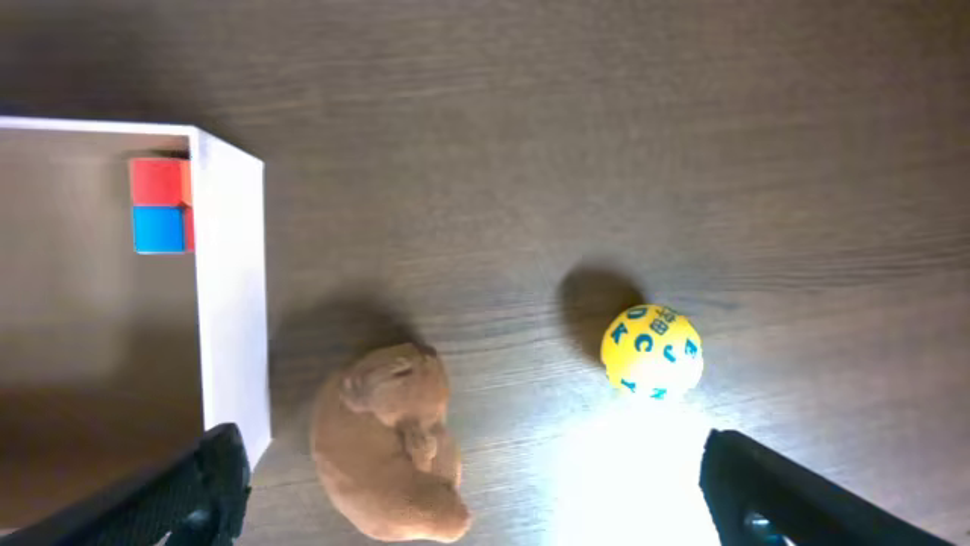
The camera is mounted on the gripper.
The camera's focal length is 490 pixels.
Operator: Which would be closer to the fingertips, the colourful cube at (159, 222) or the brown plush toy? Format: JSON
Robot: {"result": "brown plush toy"}
